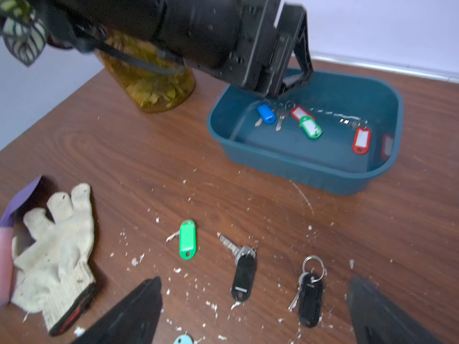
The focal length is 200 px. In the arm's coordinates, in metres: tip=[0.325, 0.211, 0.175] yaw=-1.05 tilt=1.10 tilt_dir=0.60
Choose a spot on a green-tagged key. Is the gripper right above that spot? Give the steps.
Green-tagged key: pixel (188, 247)
Going straight down, the gripper lands at: (269, 316)
Offset right in the picture ≈ -0.104 m
Offset up in the picture ≈ 0.072 m
Picture right, in the arm's axes = (cos(yaw), sin(yaw)) = (cos(-1.05), sin(-1.05)) = (0.498, -0.867)
Picture up, in the arm's axes = (-sin(yaw), cos(yaw)) = (0.867, 0.498)
Move = offset right · picture right + offset up · picture up = -0.104 · (0.498, -0.867) + 0.072 · (0.867, 0.498) = (0.011, 0.126) m
Target = tip + move = (0.325, 0.211) + (0.011, 0.126) = (0.336, 0.337) m
Length of the move = √(0.011² + 0.126²) = 0.126 m
Lined up (within 0.02 m)? 0.126 ≥ 0.02, so no
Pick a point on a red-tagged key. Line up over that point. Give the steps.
Red-tagged key: pixel (362, 139)
Going straight down, the gripper lands at: (269, 316)
Offset right in the picture ≈ 0.156 m
Offset up in the picture ≈ 0.210 m
Picture right, in the arm's axes = (cos(yaw), sin(yaw)) = (cos(-1.05), sin(-1.05)) = (0.498, -0.867)
Picture up, in the arm's axes = (-sin(yaw), cos(yaw)) = (0.867, 0.498)
Move = offset right · picture right + offset up · picture up = 0.156 · (0.498, -0.867) + 0.210 · (0.867, 0.498) = (0.260, -0.031) m
Target = tip + move = (0.325, 0.211) + (0.260, -0.031) = (0.585, 0.180) m
Length of the move = √(0.260² + (-0.031)²) = 0.262 m
Lined up to begin with (within 0.02 m)? 0.262 ≥ 0.02, so no
